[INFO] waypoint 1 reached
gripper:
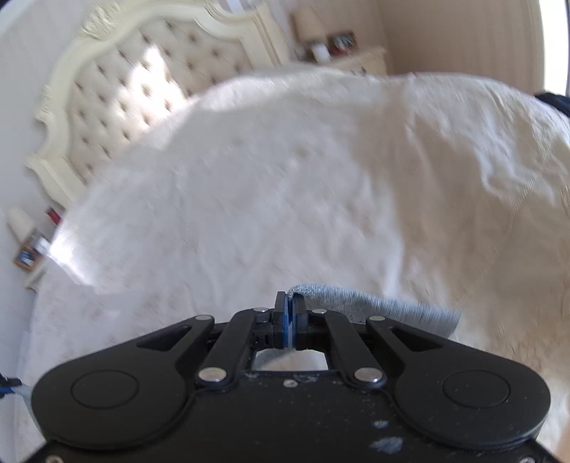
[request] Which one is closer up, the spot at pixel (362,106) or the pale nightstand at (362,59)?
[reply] spot at pixel (362,106)
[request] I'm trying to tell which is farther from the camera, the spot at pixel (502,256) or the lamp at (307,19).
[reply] lamp at (307,19)
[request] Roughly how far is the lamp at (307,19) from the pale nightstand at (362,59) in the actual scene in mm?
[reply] 479
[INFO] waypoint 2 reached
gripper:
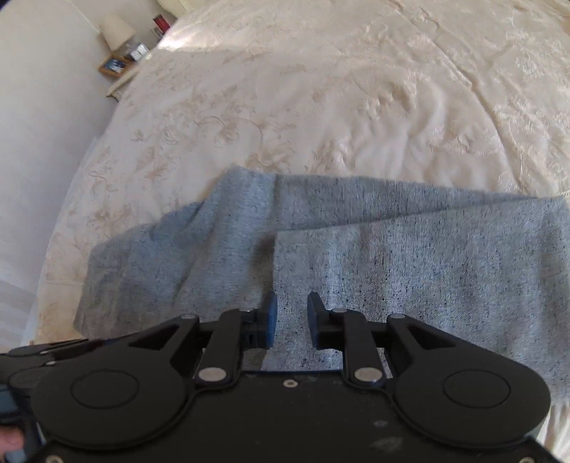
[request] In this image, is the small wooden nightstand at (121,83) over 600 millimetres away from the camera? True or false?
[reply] True
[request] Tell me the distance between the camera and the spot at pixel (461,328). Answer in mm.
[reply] 171
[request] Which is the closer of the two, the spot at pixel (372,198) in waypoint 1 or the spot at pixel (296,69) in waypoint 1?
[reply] spot at pixel (372,198) in waypoint 1
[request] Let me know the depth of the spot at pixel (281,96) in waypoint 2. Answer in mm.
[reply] 350
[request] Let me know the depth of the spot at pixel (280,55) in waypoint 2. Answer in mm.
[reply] 411
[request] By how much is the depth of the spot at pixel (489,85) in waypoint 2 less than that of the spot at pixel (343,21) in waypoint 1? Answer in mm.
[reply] 1239
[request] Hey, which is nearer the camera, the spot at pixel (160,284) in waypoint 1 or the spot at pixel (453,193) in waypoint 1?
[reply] spot at pixel (453,193) in waypoint 1
